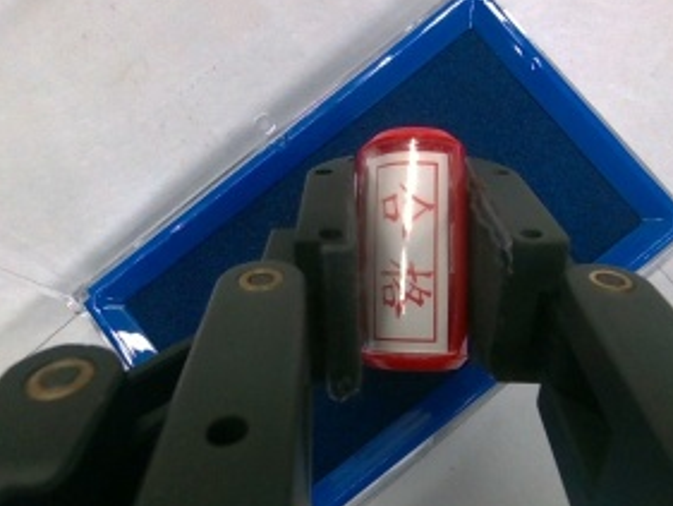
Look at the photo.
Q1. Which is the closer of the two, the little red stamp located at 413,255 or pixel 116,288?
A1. The little red stamp located at 413,255.

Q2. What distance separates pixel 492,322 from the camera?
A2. 87 mm.

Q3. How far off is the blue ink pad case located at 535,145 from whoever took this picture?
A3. 128 mm.

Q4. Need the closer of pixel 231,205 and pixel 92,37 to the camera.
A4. Pixel 231,205.

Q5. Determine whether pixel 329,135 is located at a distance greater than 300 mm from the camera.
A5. No.

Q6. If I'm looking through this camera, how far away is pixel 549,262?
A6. 80 mm.

